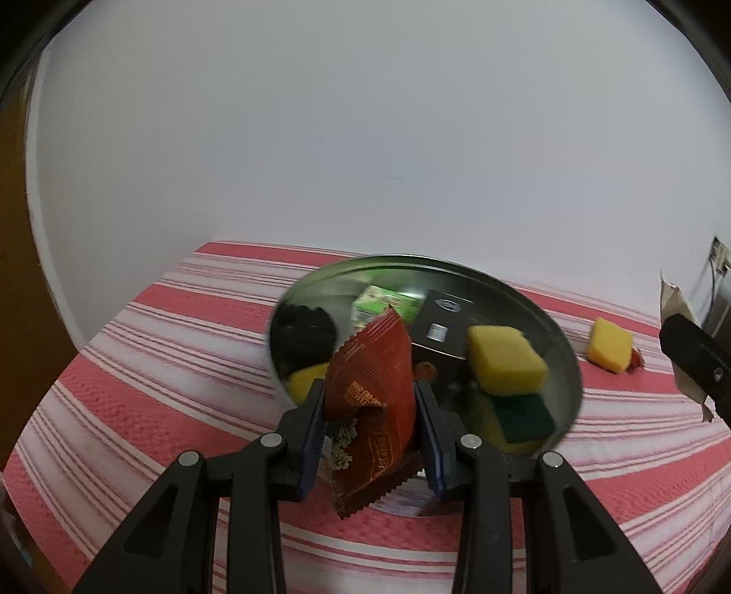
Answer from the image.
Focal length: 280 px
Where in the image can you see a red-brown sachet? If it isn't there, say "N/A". 373,389
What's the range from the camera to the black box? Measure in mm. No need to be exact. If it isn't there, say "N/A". 197 mm
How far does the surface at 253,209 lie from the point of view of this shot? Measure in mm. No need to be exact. 413 mm
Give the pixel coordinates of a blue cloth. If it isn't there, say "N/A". N/A
